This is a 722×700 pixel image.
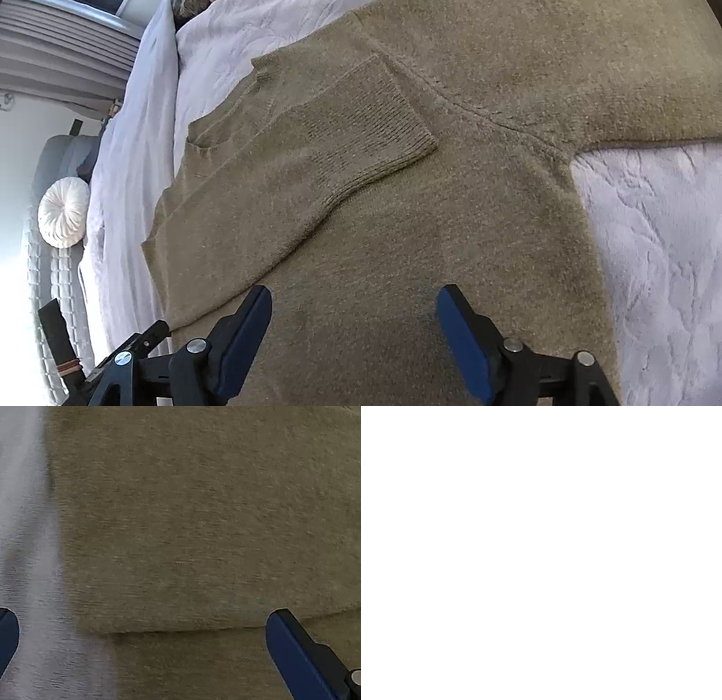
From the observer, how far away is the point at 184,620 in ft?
0.485

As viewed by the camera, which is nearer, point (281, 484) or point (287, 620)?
point (287, 620)

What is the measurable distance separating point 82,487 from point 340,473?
15.2 cm

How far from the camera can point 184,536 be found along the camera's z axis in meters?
0.156

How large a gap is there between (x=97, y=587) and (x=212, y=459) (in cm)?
9.1

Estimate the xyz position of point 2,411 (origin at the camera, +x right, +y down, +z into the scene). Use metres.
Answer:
(-0.110, -0.087, 0.157)

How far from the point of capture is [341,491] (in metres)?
0.168

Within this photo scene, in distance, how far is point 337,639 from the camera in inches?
5.93

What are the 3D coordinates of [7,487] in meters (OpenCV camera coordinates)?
(-0.095, -0.035, 0.151)

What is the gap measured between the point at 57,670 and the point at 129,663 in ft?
0.120

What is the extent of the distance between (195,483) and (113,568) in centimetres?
6.1

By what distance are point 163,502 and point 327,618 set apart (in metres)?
0.108

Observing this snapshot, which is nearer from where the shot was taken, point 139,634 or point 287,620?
point 287,620

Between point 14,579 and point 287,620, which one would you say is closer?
point 287,620

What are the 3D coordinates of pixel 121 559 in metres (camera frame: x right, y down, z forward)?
(-0.029, 0.004, 0.151)

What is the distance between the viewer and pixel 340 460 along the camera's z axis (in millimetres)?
173

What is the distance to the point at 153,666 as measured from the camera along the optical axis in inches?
5.70

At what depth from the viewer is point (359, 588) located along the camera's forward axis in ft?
0.515

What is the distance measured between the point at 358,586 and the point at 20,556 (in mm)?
185

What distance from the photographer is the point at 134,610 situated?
14.7 centimetres

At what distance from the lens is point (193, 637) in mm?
149
